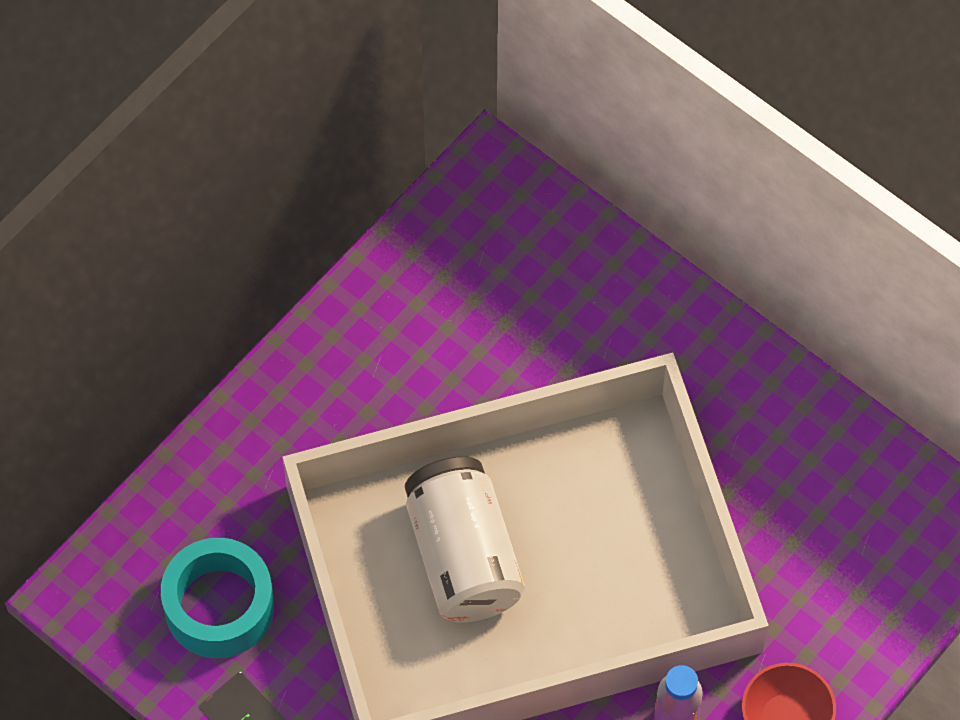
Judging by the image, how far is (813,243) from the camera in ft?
10.917

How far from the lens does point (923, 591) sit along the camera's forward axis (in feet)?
10.912

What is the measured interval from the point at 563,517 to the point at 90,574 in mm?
470

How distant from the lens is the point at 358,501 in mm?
3363

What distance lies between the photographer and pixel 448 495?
10.736ft

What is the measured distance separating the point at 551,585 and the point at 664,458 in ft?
0.582

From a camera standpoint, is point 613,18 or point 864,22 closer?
point 613,18

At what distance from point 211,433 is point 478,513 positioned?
0.307m

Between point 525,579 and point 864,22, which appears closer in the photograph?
point 525,579

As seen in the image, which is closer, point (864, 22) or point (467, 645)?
point (467, 645)

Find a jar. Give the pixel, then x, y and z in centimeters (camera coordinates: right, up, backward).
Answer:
(463, 540), at (-1.6, -17.3, -325.2)

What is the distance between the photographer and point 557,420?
3.393 meters

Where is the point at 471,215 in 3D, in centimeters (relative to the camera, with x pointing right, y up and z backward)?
(-0.9, 14.9, -350.1)

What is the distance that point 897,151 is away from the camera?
454.3 centimetres

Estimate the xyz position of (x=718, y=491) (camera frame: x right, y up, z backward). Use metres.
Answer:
(0.232, -0.128, -3.290)

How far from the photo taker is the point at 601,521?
3.354 metres

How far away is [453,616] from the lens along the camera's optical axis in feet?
10.736

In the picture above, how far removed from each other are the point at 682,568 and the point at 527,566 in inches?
6.01
